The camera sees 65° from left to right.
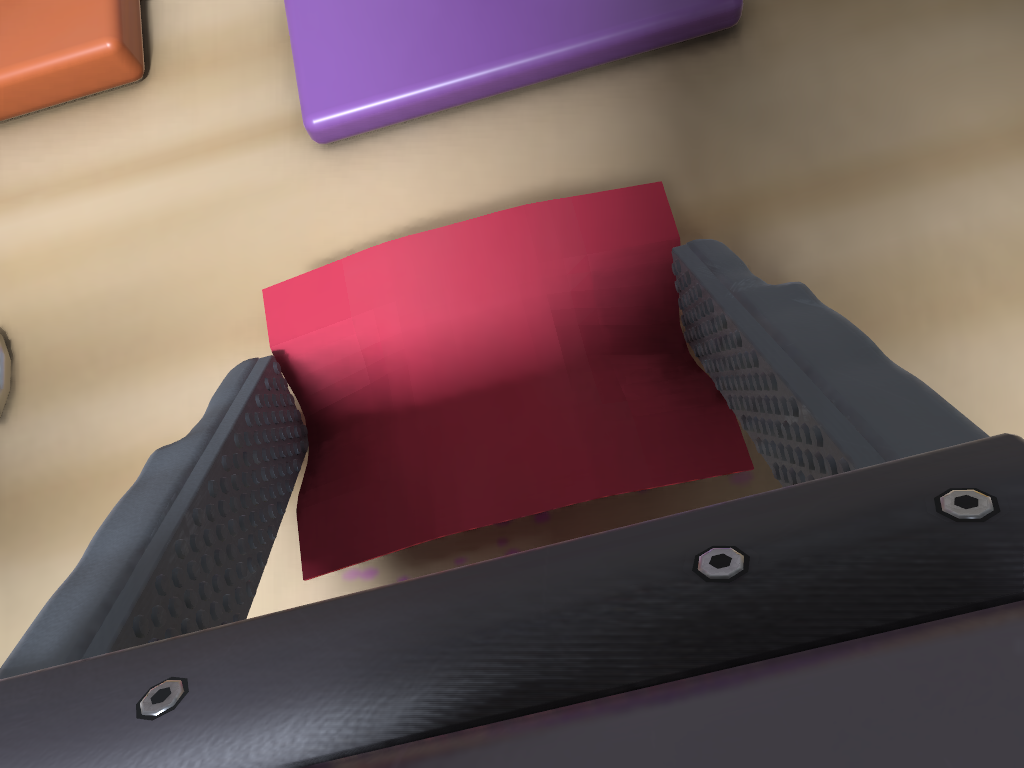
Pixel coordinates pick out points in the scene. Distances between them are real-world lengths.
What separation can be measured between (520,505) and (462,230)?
0.215ft

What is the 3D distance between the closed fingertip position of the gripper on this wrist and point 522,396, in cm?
2.1

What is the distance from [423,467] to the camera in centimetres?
16.7

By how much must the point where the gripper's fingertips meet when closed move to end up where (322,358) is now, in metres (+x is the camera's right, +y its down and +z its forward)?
(-0.037, 0.002, 0.001)

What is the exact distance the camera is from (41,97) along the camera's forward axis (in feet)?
0.833

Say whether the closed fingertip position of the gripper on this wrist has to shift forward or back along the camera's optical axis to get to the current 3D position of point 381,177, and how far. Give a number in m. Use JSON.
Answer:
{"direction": "forward", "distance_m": 0.047}

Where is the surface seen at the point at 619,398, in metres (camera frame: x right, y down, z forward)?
(0.023, 0.003, 0.170)

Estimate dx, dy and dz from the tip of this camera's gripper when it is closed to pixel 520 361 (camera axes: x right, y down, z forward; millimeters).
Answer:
(9, 3, -13)

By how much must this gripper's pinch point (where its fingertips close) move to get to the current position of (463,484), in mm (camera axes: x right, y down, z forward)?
(-3, 29, -21)

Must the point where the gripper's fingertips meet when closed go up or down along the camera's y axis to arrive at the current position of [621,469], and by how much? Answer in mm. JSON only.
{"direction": "down", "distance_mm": 26}

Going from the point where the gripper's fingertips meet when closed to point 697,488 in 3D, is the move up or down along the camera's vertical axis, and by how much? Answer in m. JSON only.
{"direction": "down", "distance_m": 0.033}

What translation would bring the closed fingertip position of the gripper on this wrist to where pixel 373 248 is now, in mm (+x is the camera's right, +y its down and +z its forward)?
(-26, -23, 1)

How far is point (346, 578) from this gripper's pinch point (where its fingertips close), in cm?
6.6

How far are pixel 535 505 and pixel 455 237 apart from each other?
65 millimetres

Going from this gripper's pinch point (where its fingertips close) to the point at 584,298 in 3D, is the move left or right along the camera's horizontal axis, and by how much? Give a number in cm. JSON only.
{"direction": "right", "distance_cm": 2.3}

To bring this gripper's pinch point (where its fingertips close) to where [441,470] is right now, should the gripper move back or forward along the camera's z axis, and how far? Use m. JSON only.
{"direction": "back", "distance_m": 0.019}

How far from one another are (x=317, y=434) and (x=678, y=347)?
0.284 ft

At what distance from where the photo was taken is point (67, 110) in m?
0.260

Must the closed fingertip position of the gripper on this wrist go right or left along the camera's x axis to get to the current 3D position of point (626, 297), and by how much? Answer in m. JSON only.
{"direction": "right", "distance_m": 0.033}

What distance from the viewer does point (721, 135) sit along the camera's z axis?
0.724 ft
